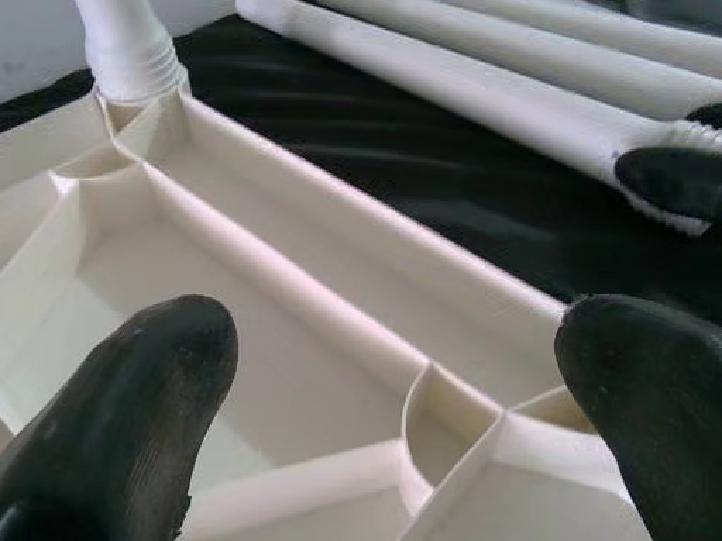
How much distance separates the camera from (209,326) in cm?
8.9

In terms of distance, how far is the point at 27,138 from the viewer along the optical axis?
32.3 centimetres

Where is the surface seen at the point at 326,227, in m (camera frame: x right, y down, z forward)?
(-0.018, -0.022, 0.308)

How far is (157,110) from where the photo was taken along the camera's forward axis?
1.077ft

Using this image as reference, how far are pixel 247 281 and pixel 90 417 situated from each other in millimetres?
227

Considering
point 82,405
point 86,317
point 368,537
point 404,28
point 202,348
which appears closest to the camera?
point 82,405

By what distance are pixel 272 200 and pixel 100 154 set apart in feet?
0.31

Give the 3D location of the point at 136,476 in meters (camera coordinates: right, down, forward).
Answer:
(-0.025, 0.023, 0.063)

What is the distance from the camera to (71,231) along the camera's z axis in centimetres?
28.8

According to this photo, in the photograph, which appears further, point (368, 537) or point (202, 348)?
point (368, 537)

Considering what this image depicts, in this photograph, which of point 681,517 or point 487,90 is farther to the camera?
point 487,90

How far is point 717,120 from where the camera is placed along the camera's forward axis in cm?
29.6

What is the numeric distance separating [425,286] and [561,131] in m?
0.14

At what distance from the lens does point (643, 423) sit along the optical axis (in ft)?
0.26

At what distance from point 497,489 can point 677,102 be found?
0.29 meters

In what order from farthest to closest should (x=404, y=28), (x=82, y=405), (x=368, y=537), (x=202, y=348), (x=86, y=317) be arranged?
(x=404, y=28)
(x=86, y=317)
(x=368, y=537)
(x=202, y=348)
(x=82, y=405)

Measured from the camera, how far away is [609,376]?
0.282 ft

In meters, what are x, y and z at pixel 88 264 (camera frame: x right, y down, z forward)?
(-0.146, -0.003, 0.305)

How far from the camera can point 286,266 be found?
246 millimetres

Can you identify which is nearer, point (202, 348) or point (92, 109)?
point (202, 348)

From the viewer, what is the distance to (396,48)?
435mm

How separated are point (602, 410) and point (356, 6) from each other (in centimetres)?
52.5

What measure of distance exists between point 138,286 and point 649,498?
0.27 m
